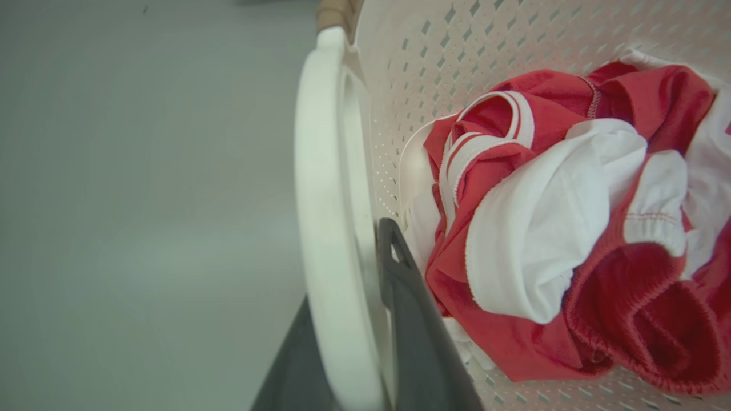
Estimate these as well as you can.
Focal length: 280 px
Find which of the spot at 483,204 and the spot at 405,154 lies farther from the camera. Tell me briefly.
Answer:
the spot at 405,154
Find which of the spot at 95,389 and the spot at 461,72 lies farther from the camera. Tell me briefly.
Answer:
the spot at 95,389
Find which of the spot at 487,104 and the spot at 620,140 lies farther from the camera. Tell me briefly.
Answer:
the spot at 487,104
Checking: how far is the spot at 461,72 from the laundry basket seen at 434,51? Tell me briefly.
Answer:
Around 2.6 cm, point to point.
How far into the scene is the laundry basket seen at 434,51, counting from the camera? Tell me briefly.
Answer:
Somewhere near 14.8 cm.
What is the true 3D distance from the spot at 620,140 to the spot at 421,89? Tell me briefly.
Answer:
That's roughly 10.3 cm.
